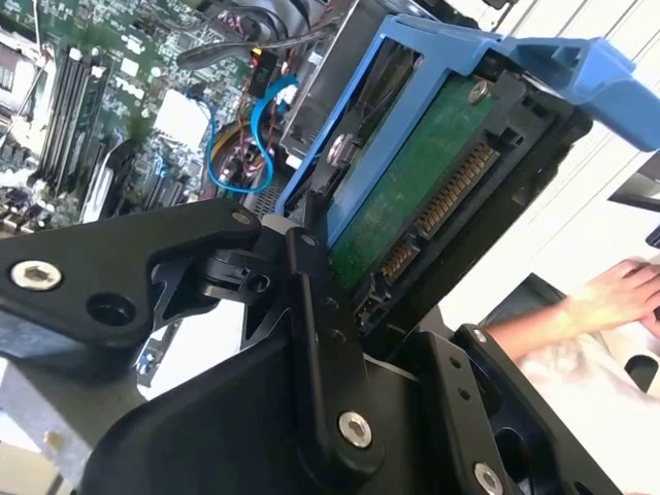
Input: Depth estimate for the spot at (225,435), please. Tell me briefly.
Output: From the viewpoint of this photo, the spot at (225,435) is 6.2 centimeters away.
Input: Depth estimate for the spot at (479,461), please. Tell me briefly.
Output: From the viewpoint of this photo, the spot at (479,461) is 7.3 centimeters away.
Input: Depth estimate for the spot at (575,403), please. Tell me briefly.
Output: From the viewpoint of this photo, the spot at (575,403) is 69.2 centimeters away.
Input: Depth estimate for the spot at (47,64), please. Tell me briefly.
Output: From the viewpoint of this photo, the spot at (47,64) is 36.8 centimeters away.
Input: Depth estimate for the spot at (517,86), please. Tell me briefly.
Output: From the viewpoint of this photo, the spot at (517,86) is 8.4 centimeters away.
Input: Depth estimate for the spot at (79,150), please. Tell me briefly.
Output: From the viewpoint of this photo, the spot at (79,150) is 40.0 centimeters away.
